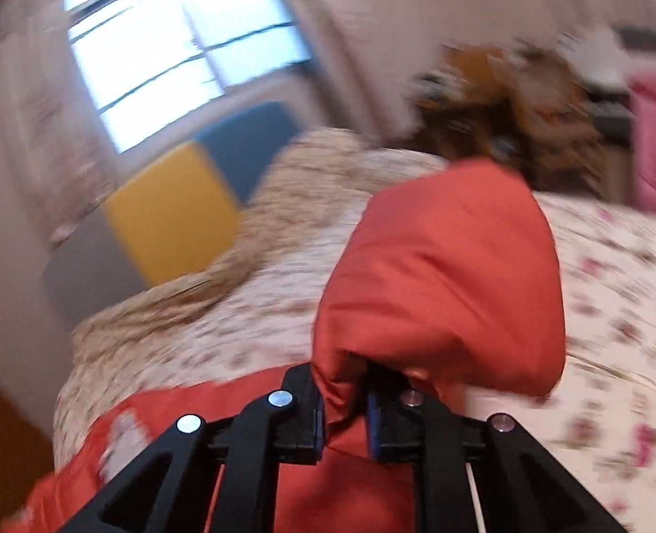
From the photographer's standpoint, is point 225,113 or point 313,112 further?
point 313,112

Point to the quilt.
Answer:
(630, 309)

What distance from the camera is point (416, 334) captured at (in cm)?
7.8

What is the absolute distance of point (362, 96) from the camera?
1192 millimetres

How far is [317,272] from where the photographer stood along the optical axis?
0.581 metres

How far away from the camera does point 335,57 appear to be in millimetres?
1084

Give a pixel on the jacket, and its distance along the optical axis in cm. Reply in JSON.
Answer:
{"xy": [443, 284], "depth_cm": 8.9}

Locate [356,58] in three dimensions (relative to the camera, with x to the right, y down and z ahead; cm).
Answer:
(11.4, -91.0, 105.5)

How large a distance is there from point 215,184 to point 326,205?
1.283 ft

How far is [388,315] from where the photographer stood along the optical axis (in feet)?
0.272

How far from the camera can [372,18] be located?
1290 mm

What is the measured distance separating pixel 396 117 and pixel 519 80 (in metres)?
0.752

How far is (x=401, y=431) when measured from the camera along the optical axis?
0.068m

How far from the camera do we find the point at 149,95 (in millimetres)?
1091

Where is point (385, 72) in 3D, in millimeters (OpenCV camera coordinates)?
(261, -921, 1158)

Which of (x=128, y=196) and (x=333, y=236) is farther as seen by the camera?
(x=128, y=196)

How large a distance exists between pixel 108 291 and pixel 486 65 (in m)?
2.160

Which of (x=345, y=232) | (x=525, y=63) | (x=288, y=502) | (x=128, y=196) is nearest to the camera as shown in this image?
(x=288, y=502)

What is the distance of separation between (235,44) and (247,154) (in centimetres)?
85.4
